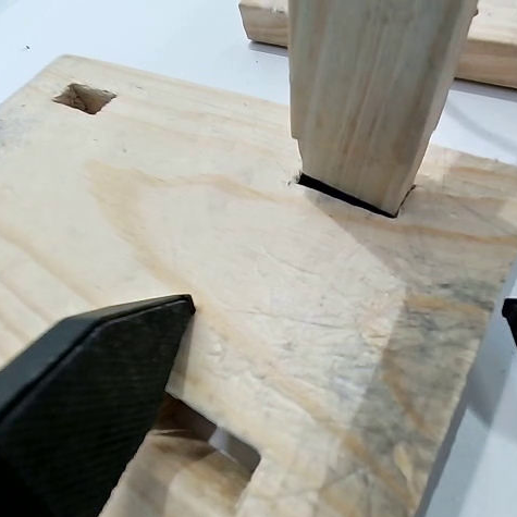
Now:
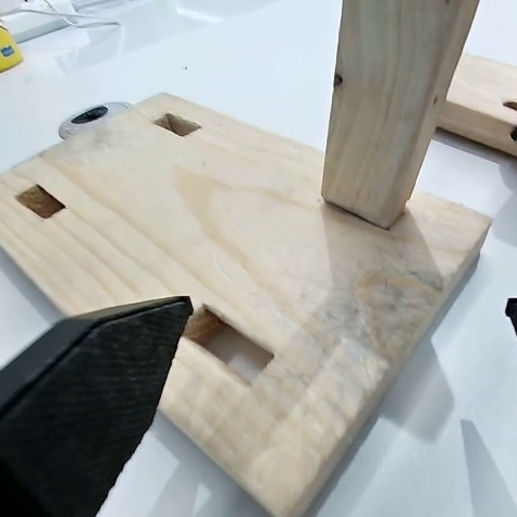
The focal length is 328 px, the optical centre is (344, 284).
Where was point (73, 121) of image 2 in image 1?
out of view
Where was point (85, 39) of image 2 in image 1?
out of view
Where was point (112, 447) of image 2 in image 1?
on the gripper
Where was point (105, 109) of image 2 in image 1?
out of view
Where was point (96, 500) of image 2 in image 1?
on the gripper
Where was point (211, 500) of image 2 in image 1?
out of view
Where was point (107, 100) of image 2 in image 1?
out of view
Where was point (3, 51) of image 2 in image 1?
out of view
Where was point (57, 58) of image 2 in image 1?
out of view
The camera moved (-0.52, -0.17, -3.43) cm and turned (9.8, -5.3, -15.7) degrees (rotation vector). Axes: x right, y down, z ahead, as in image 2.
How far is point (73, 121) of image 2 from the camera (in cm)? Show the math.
In image 1: out of view, so can't triangulate
Depth by eye ≈ 25.6 cm
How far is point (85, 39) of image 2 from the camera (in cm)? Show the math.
In image 1: out of view, so can't triangulate
Depth by eye ≈ 40.5 cm
